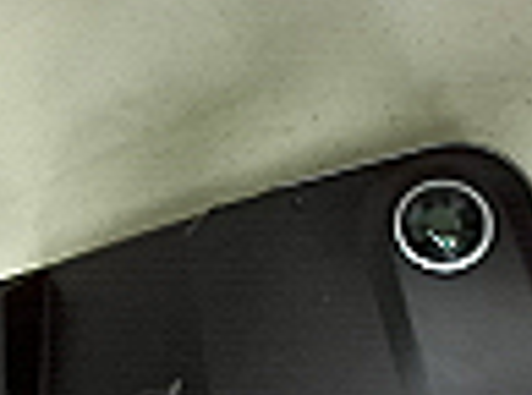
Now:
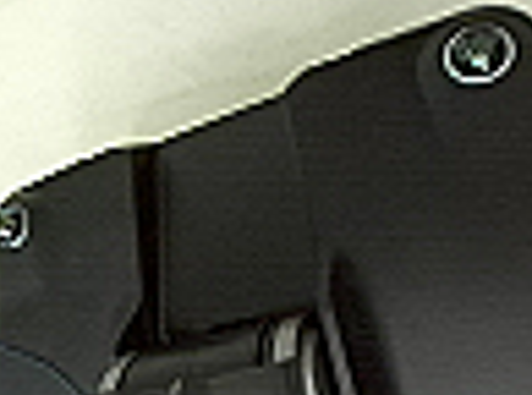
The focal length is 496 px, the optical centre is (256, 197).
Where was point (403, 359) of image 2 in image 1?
out of view
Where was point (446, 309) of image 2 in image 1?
out of view
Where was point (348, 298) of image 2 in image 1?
out of view
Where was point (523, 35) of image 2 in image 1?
[503, 201]
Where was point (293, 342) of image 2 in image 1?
out of view
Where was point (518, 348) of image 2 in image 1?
out of view
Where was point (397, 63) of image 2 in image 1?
[328, 221]
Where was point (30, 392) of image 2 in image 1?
out of view
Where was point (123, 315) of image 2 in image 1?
out of view
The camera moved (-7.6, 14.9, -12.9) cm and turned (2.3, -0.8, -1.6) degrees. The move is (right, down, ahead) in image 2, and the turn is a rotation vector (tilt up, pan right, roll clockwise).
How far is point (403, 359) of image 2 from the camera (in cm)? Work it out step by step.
In image 1: out of view, so can't triangulate
Estimated depth ~ 37.5 cm
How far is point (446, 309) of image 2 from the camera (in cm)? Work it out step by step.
In image 1: out of view, so can't triangulate
Estimated depth ~ 37.6 cm
